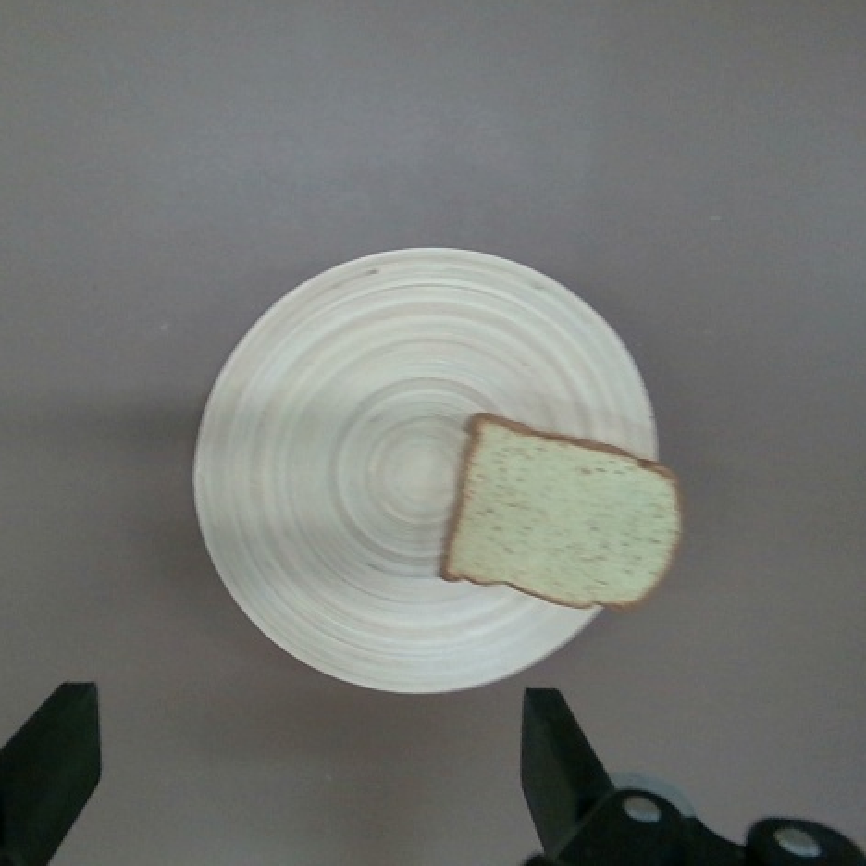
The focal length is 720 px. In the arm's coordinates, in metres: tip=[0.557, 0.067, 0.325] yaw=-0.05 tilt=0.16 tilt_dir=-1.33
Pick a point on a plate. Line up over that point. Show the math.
Plate: at (339, 408)
Spot straight below the gripper: (321, 411)
Offset right in the image ≈ 0.012 m
Offset up in the image ≈ 0.003 m
Image right, in the arm's axes = (cos(yaw), sin(yaw)) = (cos(-0.05), sin(-0.05)) = (0.999, -0.050)
Image up, in the arm's axes = (-sin(yaw), cos(yaw)) = (0.050, 0.999)
Move = offset right × image right + offset up × image up = 0.012 × (0.999, -0.050) + 0.003 × (0.050, 0.999) = (0.012, 0.002) m
Target = tip + move = (0.557, 0.067) + (0.012, 0.002) = (0.569, 0.069) m
Distance to move = √(0.012² + 0.002²) = 0.012 m
Lined up to begin with (within 0.02 m)? 0.012 < 0.02, so yes
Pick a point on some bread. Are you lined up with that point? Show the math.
Bread: at (569, 522)
Spot straight below the gripper: (321, 411)
Offset right in the image ≈ 0.159 m
Offset up in the image ≈ -0.071 m
Image right, in the arm's axes = (cos(yaw), sin(yaw)) = (cos(-0.05), sin(-0.05)) = (0.999, -0.050)
Image up, in the arm's axes = (-sin(yaw), cos(yaw)) = (0.050, 0.999)
Move = offset right × image right + offset up × image up = 0.159 × (0.999, -0.050) + (-0.071) × (0.050, 0.999) = (0.155, -0.079) m
Target = tip + move = (0.557, 0.067) + (0.155, -0.079) = (0.712, -0.012) m
Distance to move = √(0.155² + (-0.079)²) = 0.174 m
Lined up (within 0.02 m)? 0.174 ≥ 0.02, so no
